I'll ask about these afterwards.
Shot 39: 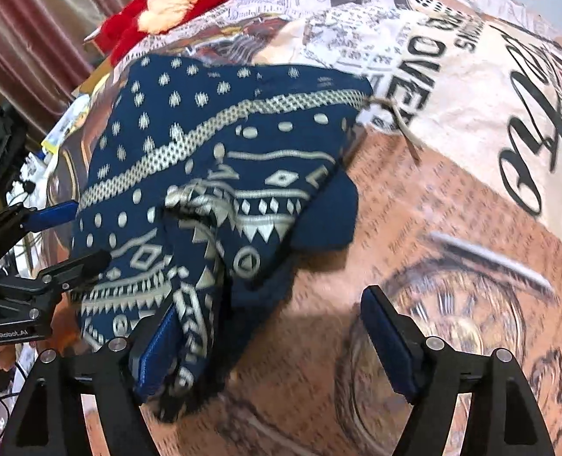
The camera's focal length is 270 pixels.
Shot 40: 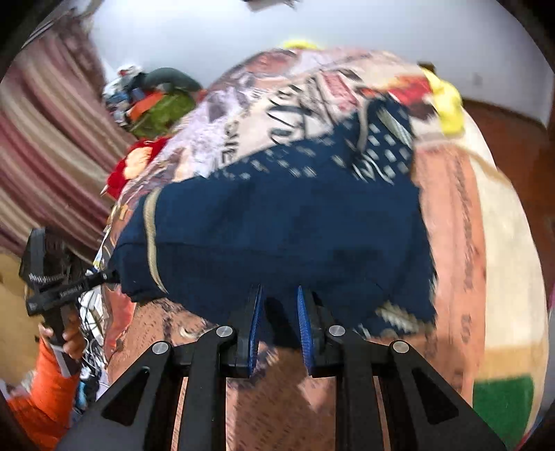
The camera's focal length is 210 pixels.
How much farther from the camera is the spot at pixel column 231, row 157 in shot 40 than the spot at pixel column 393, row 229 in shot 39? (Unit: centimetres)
21.1 centimeters
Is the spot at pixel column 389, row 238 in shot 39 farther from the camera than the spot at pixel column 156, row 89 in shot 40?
no
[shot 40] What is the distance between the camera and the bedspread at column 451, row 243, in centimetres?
13.5 centimeters
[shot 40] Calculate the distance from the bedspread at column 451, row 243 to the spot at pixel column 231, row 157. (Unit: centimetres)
37.5 centimeters
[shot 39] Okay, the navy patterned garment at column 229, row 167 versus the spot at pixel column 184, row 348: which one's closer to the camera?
the spot at pixel column 184, row 348
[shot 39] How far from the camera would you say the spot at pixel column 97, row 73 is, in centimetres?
47.0 centimeters
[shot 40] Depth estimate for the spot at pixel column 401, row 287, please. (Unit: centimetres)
11.2 centimeters
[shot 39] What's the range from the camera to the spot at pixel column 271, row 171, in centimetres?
12.9 centimeters
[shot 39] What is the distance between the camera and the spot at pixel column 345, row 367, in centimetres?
13.1 centimeters
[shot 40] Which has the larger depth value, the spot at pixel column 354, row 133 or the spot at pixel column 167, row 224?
the spot at pixel column 354, row 133
